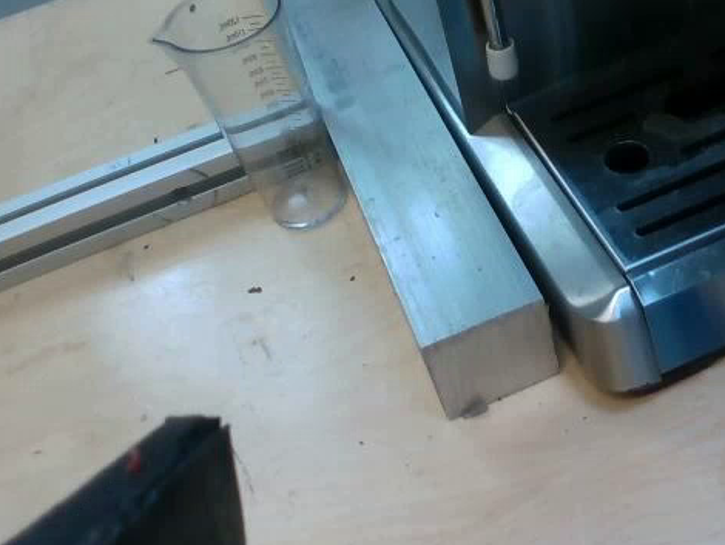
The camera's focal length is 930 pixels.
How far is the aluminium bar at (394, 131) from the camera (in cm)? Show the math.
Real size ~ 4.9 cm
Edge pixels: (340, 155), (438, 113)
Size in the image = sqrt((438 - 340)**2 + (155 - 113)**2) = 107 px
Depth = focal length * real size / size in the image = 930 * 4.9 / 107 = 42.6 cm
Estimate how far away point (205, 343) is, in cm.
43.5
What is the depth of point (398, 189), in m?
0.41
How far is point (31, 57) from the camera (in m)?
0.62
